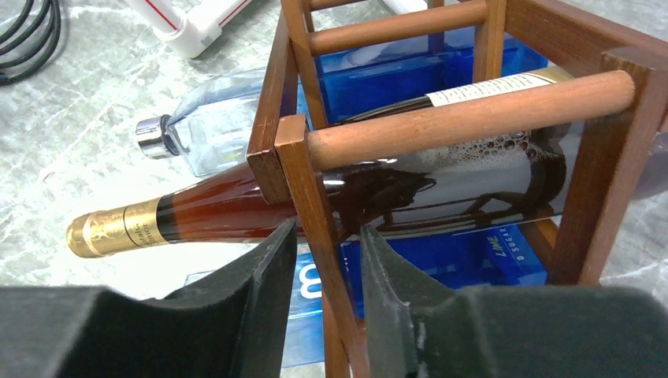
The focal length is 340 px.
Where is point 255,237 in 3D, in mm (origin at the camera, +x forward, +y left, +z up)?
(190, 47, -28)

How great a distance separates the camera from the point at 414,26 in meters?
0.181

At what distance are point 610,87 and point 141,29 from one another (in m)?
0.430

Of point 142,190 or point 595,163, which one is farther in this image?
point 142,190

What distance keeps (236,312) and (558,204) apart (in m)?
0.155

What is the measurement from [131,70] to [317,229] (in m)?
0.362

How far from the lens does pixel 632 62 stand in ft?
0.325

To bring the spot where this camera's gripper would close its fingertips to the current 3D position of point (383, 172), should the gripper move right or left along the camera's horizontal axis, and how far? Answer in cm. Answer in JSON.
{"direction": "right", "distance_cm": 2.5}

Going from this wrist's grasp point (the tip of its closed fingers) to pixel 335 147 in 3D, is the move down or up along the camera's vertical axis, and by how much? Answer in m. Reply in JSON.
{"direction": "up", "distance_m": 0.031}

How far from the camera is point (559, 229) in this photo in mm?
149

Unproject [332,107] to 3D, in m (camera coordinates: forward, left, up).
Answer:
(0.243, 0.005, 0.057)

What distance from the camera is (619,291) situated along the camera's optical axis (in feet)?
0.111

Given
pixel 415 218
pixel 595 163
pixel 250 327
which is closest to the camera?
pixel 250 327

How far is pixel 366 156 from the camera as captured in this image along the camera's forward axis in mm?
108

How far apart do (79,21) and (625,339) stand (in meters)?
0.515

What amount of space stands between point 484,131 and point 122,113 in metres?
0.384

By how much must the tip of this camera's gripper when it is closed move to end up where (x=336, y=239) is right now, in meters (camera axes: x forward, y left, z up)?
(-0.015, -0.004, -0.001)

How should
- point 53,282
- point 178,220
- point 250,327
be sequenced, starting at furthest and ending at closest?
point 53,282
point 178,220
point 250,327

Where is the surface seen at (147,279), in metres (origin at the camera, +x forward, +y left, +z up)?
(0.339, 0.192, -0.092)

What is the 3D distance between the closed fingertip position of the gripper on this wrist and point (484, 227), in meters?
0.082

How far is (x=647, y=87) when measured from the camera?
0.096m

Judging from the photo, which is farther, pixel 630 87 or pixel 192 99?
pixel 192 99

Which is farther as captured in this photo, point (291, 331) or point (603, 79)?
point (291, 331)

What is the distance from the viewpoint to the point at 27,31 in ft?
1.221

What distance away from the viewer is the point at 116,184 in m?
0.354

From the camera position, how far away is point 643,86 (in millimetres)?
97

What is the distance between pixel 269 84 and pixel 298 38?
0.184 feet
